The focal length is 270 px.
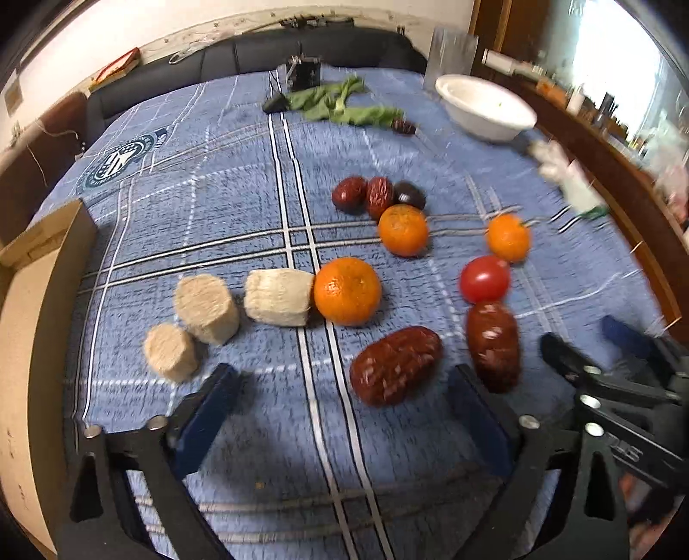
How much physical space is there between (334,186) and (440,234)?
85 mm

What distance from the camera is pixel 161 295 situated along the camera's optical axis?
0.440ft

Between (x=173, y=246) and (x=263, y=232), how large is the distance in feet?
0.219

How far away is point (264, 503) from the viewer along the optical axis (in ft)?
0.274

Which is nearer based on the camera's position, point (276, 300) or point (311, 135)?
point (276, 300)

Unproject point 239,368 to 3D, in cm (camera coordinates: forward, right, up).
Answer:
(11.7, -5.0, -3.8)

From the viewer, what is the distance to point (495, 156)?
0.254 m

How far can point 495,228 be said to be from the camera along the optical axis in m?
0.156

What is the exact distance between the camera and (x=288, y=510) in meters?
0.083

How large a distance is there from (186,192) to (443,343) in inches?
8.45

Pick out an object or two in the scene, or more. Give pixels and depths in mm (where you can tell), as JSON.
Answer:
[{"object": "red tomato", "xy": [485, 279], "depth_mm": 127}, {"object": "pale cut corn-like chunk", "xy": [279, 297], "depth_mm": 114}, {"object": "cardboard box", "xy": [30, 302]}, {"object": "blue plaid tablecloth", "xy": [215, 216], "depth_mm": 171}, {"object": "wrinkled red date", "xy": [395, 365], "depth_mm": 100}]

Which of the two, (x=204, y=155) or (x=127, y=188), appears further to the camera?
(x=204, y=155)

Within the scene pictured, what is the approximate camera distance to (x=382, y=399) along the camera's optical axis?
9.8 cm

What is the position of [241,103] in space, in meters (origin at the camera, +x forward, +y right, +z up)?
(0.304, -0.153, 0.280)

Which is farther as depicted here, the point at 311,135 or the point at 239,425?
the point at 311,135

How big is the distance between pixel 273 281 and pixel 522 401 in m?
0.142

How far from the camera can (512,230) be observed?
0.483ft

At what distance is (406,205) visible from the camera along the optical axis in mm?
152
